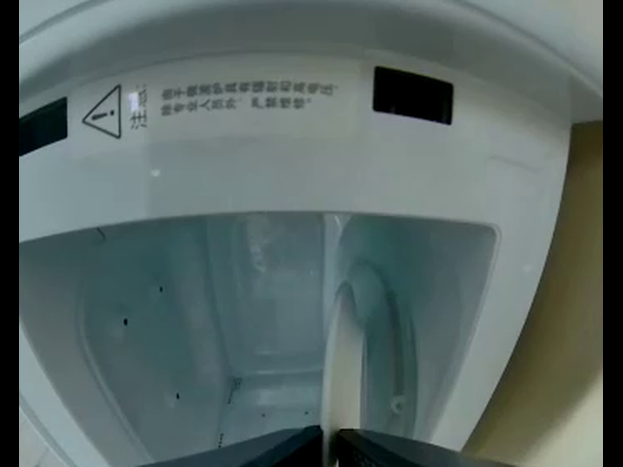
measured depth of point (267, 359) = 14.1 inches
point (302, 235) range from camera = 13.2 inches
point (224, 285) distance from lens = 13.2 inches
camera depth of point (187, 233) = 11.7 inches
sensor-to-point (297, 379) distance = 13.7 inches
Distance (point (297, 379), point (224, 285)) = 7.3 inches
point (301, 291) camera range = 13.7 inches
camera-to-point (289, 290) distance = 13.6 inches
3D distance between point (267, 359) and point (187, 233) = 8.7 inches
